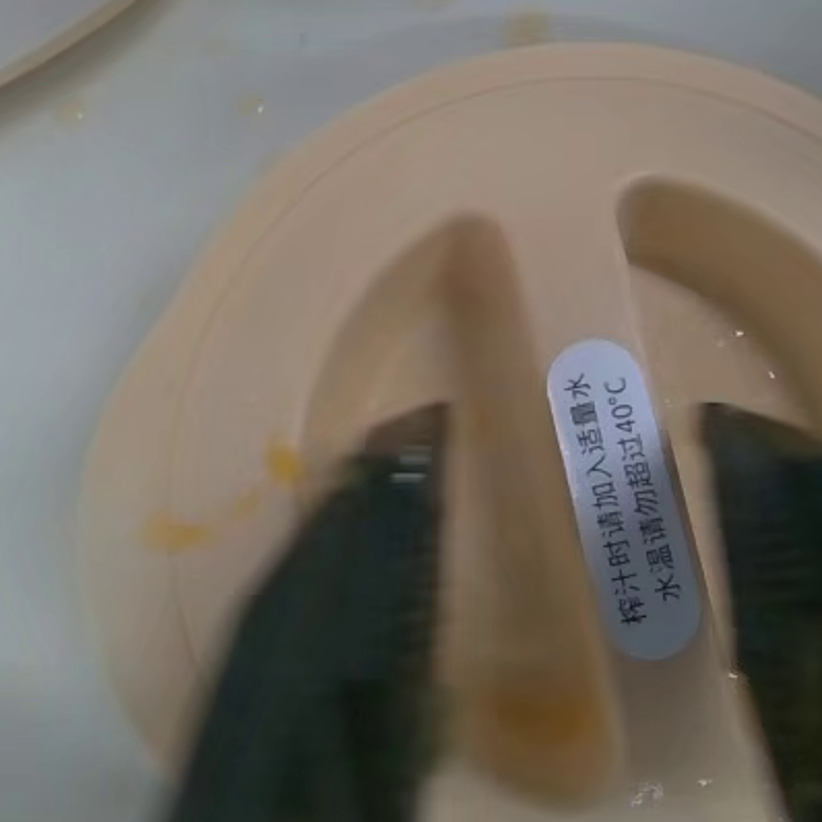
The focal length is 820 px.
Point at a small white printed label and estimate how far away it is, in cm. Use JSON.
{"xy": [624, 498], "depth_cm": 9.6}
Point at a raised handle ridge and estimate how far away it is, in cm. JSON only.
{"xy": [548, 283], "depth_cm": 10.7}
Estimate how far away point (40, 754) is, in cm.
11.5
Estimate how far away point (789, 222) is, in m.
0.11
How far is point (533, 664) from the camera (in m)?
0.11
